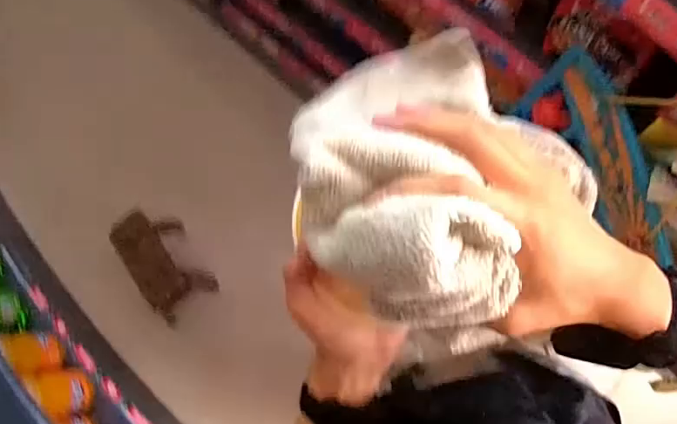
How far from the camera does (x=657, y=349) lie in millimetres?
285

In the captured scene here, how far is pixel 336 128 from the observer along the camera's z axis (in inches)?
10.79

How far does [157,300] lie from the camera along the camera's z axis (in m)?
1.429

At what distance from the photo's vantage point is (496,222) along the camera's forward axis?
0.229 m

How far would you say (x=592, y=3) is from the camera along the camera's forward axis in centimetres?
59.5

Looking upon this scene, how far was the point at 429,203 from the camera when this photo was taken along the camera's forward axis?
225 millimetres

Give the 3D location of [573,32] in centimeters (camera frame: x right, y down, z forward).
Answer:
(30.5, -24.4, 63.7)

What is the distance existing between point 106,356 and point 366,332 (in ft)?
4.267

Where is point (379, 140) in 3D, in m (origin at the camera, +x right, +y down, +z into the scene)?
(0.020, -0.035, 0.264)

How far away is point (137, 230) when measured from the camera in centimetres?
137.1

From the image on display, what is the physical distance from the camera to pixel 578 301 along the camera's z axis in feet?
0.889

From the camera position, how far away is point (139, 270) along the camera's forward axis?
1409mm

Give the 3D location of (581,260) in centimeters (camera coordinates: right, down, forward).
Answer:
(13.2, 2.7, 27.0)
